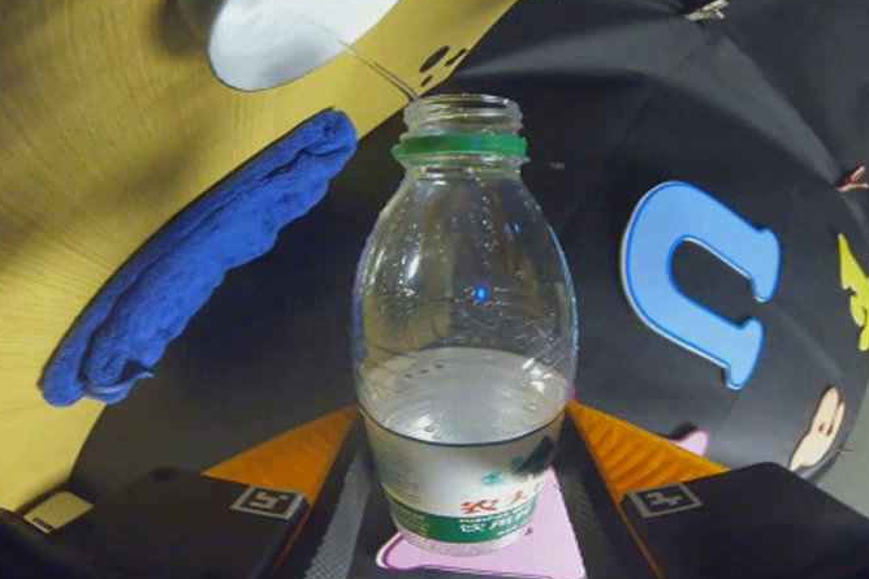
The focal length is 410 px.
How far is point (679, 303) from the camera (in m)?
0.55
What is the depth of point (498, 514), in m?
0.11
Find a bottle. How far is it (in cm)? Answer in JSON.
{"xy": [463, 322], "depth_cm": 10.1}
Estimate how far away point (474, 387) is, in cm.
10.2
